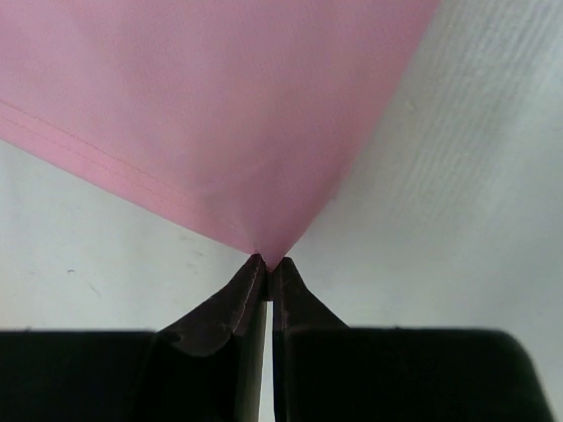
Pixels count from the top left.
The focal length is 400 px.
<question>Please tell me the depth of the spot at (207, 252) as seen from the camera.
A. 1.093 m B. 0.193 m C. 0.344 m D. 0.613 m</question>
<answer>B.</answer>
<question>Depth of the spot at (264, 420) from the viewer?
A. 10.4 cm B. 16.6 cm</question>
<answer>A.</answer>
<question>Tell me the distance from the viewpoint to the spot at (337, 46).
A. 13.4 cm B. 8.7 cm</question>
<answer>A.</answer>
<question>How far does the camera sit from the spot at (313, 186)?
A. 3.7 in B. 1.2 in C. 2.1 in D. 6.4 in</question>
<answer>D.</answer>
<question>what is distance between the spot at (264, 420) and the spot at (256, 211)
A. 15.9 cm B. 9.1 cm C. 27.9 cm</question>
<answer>B.</answer>
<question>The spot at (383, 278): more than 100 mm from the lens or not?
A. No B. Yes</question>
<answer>B.</answer>
